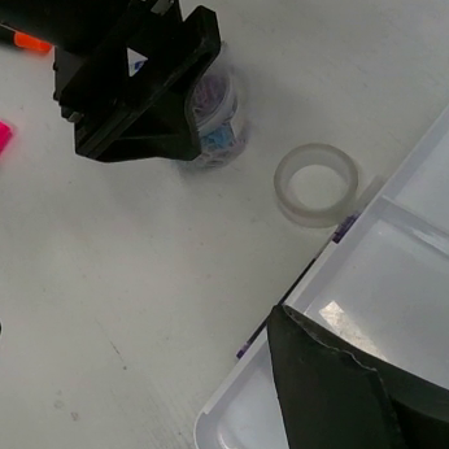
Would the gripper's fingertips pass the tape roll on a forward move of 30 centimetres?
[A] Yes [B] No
[A] Yes
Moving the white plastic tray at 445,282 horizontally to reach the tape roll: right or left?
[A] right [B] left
[B] left
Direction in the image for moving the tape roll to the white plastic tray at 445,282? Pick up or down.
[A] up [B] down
[B] down
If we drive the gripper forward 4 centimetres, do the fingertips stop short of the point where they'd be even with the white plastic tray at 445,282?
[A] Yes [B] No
[A] Yes
